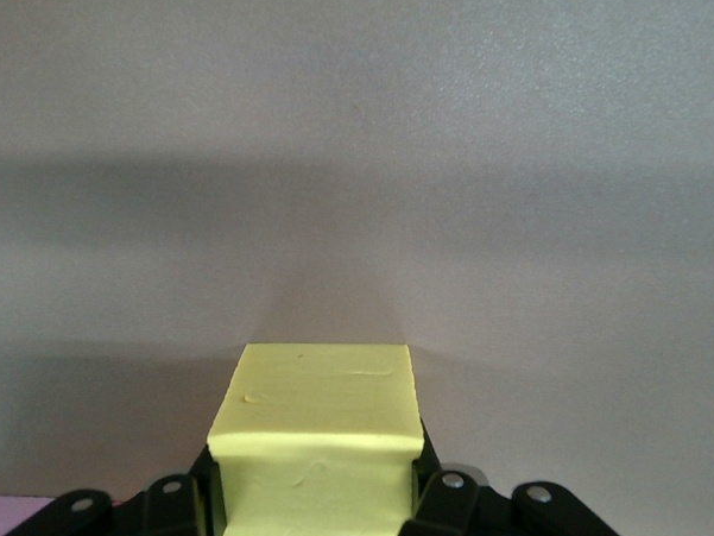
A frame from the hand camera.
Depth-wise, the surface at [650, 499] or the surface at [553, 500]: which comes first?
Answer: surface at [553, 500]
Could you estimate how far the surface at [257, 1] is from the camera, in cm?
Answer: 14.4
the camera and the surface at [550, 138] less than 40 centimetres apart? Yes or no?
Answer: yes
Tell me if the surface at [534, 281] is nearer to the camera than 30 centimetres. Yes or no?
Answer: yes
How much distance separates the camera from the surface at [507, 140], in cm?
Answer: 15.8
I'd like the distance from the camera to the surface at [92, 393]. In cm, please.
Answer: 18.7
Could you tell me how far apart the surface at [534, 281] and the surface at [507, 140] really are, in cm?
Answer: 5.3
